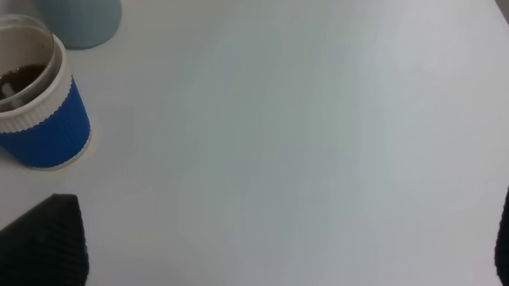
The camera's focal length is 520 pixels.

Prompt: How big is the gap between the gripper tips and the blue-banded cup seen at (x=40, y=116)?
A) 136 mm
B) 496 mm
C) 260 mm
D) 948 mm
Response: C

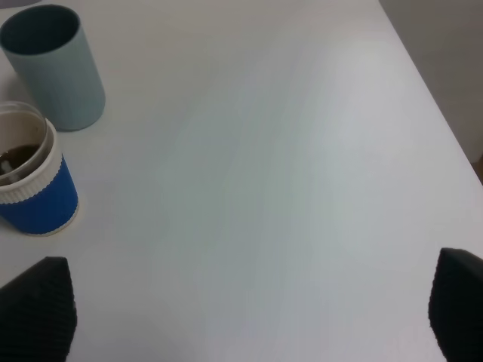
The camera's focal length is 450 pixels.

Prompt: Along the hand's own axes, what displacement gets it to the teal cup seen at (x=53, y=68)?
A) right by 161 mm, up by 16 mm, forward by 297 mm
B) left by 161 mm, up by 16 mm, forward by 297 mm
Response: B

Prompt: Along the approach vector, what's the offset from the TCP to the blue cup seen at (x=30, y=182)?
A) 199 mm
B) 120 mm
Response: A

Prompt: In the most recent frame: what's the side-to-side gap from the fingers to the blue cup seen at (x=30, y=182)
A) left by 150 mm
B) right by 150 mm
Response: A

